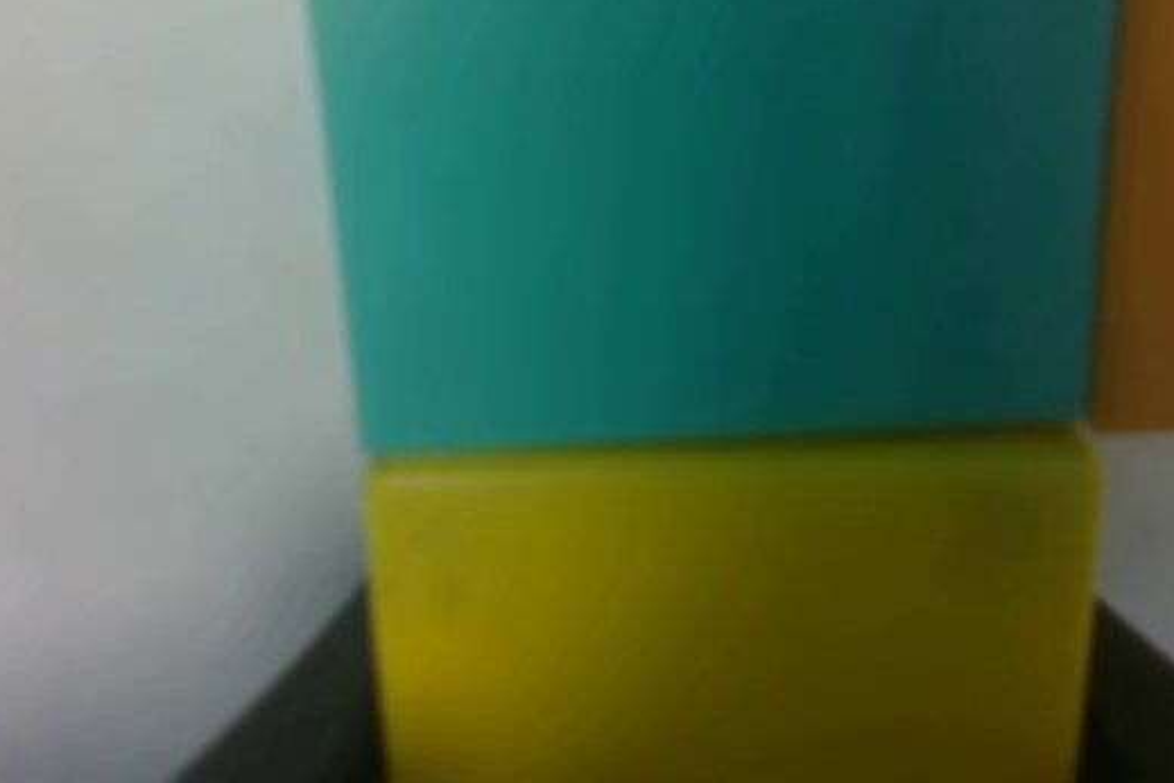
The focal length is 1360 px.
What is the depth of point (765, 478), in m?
0.080
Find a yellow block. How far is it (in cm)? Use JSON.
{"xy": [844, 612], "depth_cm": 8.4}
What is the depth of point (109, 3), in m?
0.100
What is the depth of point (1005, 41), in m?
0.076
